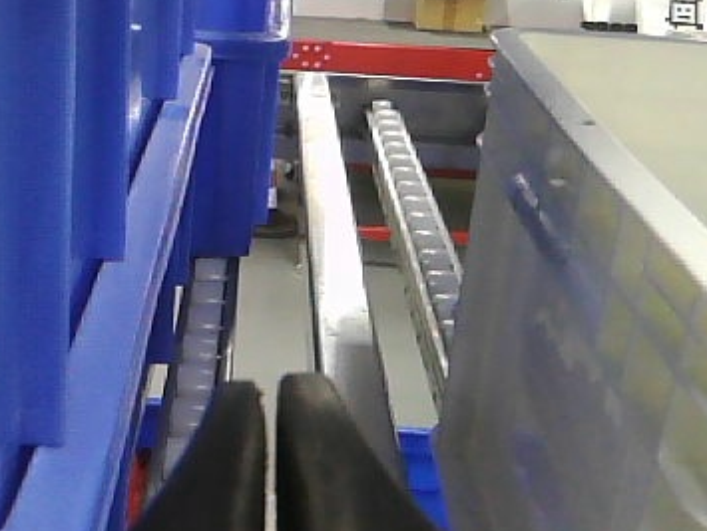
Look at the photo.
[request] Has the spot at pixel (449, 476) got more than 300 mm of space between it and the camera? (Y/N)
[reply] Y
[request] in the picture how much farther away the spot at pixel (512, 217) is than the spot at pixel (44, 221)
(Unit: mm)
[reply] 183 mm
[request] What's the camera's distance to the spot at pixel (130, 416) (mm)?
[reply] 287 mm
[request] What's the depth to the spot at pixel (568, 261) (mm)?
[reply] 312 mm
